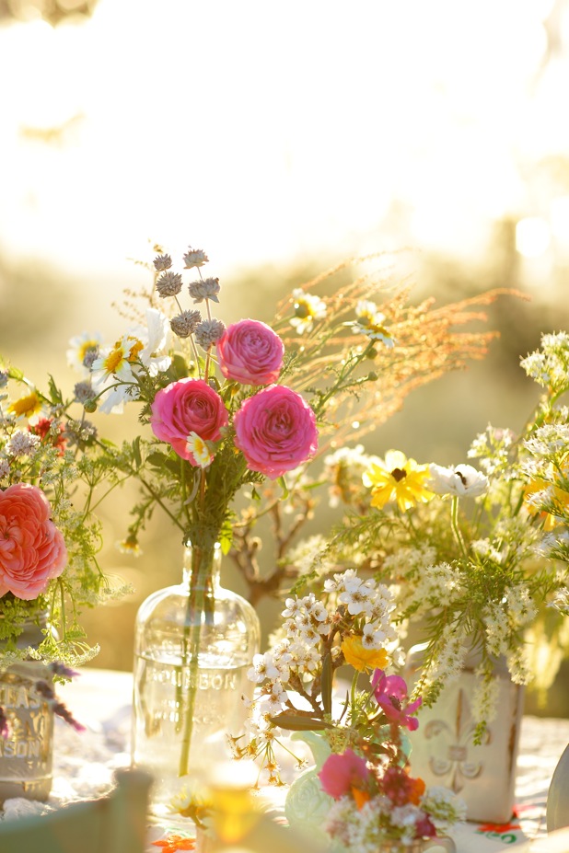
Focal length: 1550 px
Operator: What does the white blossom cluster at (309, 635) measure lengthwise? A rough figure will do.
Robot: 10 cm
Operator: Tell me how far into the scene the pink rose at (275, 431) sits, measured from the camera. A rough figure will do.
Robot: 80 cm
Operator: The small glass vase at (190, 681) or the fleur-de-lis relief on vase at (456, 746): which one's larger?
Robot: The small glass vase
